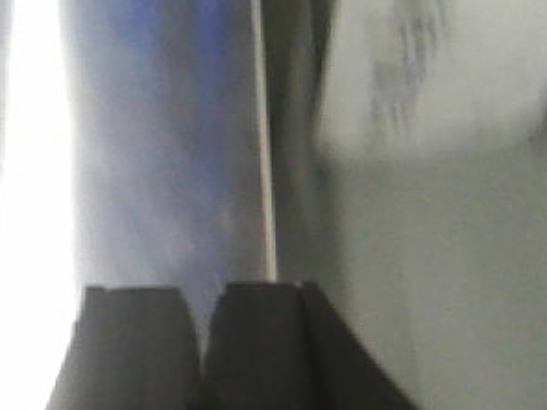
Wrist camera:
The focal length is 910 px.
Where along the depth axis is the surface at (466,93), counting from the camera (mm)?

1072 millimetres

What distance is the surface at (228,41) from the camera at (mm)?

312 millimetres

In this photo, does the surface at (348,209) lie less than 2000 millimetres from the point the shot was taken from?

Yes

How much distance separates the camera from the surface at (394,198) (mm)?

1216 millimetres

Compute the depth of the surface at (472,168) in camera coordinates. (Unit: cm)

123.7 centimetres

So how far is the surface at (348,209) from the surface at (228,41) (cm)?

89.8 centimetres

